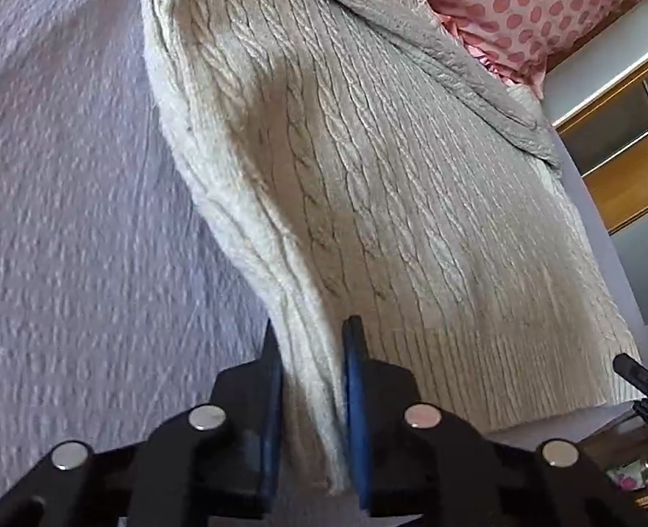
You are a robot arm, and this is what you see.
Q: Find the distance between the surface at (72, 353) and the camera. Roughly is fine.
A: From the lens, the surface at (72, 353) is about 0.08 metres away.
Q: How far away from the viewer does the surface at (385, 90) sit? Roughly is fine.
A: The surface at (385, 90) sits 0.25 metres from the camera.
Q: Estimate the distance between the camera and the surface at (144, 433). Roughly is fine.
A: The z-distance from the camera to the surface at (144, 433) is 0.08 metres.
Q: Is it the surface at (515, 272) or the surface at (139, 369) that's farther from the camera?
A: Between the surface at (515, 272) and the surface at (139, 369), the greater distance from the camera belongs to the surface at (515, 272).
Q: What is the distance between the surface at (339, 90) and the surface at (385, 90), measured point to point? Roughly is fine.
A: The direct distance between the surface at (339, 90) and the surface at (385, 90) works out to 0.05 metres.
Q: How far off is the surface at (339, 90) from whoever took this picture? Roughly is fine.
A: In camera coordinates, the surface at (339, 90) has a depth of 0.21 metres.
